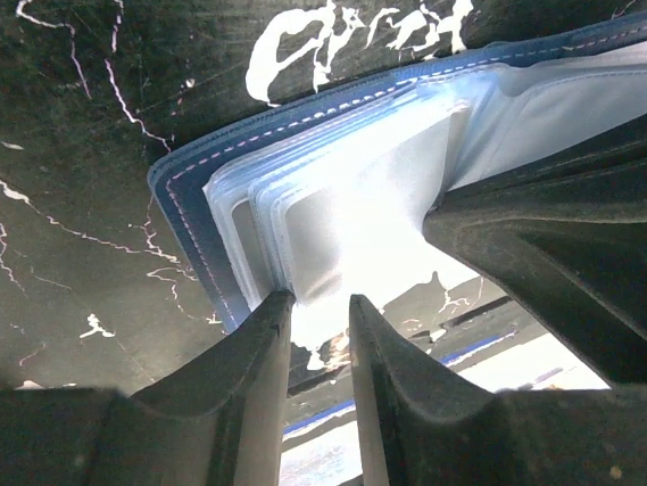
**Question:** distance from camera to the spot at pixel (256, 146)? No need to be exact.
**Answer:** 11 centimetres

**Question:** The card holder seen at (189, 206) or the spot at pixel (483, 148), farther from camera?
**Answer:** the spot at pixel (483, 148)

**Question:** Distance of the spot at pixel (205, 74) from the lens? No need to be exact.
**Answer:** 9 centimetres

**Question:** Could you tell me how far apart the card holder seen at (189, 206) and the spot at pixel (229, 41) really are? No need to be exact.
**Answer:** 4 centimetres

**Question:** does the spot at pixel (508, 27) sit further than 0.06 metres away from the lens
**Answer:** yes

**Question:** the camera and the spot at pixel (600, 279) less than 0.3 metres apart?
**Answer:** yes

